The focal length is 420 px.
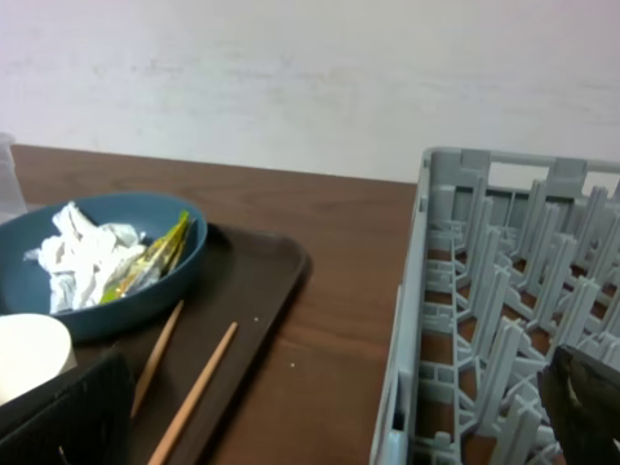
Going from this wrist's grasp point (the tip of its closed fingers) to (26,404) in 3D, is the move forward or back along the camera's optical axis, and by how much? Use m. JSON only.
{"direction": "back", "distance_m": 0.025}

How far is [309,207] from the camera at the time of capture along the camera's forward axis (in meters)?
0.54

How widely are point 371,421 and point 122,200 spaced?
340 millimetres

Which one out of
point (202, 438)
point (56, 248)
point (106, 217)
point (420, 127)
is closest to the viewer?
point (202, 438)

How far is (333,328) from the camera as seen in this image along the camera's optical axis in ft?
1.16

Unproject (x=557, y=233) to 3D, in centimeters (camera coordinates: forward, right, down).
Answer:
(43.0, 26.3, 0.1)

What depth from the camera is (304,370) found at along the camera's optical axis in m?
0.32

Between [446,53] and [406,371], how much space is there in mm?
447

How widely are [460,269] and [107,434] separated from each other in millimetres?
368

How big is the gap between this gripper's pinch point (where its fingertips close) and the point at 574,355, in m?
0.05

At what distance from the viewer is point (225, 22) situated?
22.22 inches

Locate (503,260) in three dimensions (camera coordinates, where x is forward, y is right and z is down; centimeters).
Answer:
(39.8, 18.9, 2.7)

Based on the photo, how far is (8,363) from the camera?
238mm

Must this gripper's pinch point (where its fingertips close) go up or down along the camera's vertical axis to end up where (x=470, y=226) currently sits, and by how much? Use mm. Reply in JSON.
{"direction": "up", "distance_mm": 41}

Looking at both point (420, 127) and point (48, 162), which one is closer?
point (420, 127)

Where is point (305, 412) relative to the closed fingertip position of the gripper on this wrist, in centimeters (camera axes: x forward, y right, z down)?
(19.2, -0.8, 8.9)

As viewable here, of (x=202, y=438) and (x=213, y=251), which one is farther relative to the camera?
(x=213, y=251)

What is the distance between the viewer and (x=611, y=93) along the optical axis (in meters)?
0.48

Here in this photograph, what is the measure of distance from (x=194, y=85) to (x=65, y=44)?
0.21 m

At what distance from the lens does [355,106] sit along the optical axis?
1.871 feet

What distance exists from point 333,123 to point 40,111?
504 mm

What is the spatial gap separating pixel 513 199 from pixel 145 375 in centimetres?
38.7

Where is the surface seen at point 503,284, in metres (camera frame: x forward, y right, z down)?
(0.267, 0.127, 0.034)

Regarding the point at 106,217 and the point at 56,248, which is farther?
the point at 106,217

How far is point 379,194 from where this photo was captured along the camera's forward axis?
57.3 cm

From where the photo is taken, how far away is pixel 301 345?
1.112 feet

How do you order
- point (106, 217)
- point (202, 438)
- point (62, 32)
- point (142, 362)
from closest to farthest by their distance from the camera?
point (202, 438)
point (142, 362)
point (106, 217)
point (62, 32)
